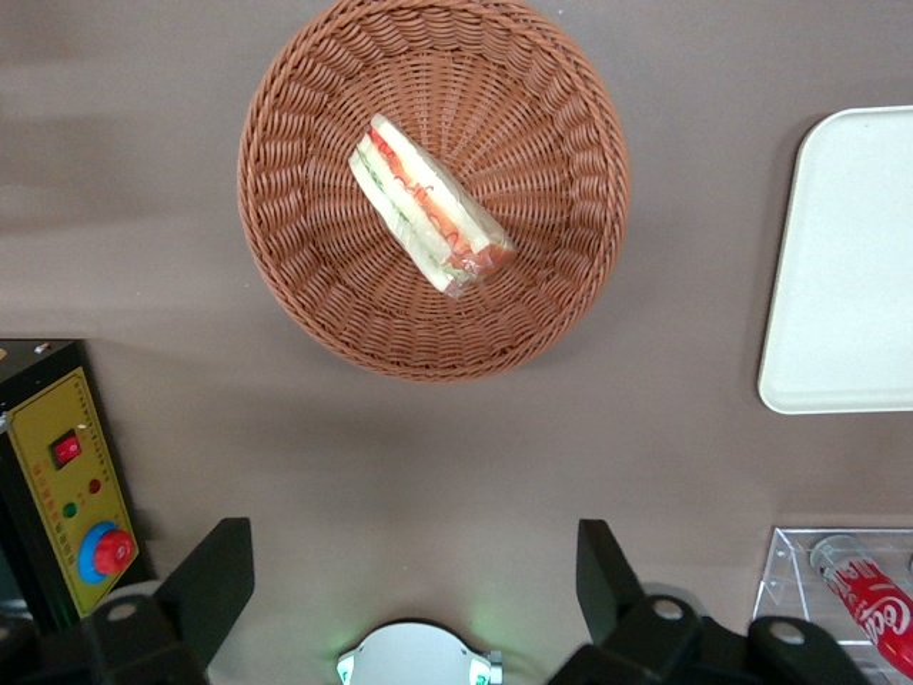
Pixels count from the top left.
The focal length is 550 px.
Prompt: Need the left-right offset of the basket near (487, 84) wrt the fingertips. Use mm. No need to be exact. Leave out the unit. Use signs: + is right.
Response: 34

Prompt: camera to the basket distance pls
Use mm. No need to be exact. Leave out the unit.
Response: 415

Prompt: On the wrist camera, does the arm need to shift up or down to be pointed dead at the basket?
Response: up

